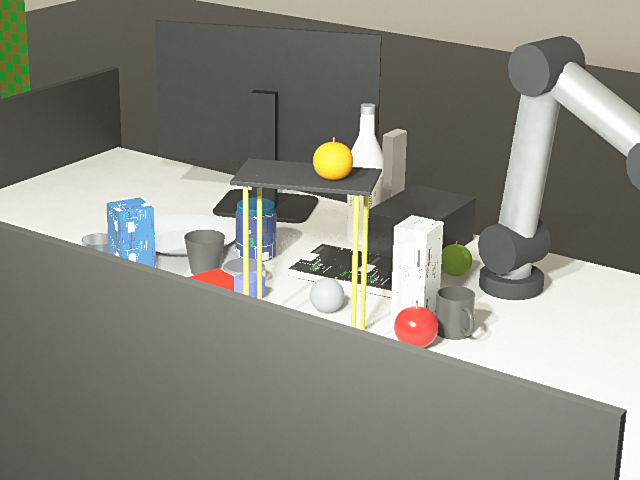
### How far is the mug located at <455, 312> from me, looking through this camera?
2.5m

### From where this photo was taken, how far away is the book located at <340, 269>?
2.8m

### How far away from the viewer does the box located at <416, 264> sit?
2.5m

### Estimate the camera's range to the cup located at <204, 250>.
2.8m

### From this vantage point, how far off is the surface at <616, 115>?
2.5m

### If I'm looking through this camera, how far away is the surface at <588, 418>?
1.7m

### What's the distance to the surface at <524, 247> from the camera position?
2.7m

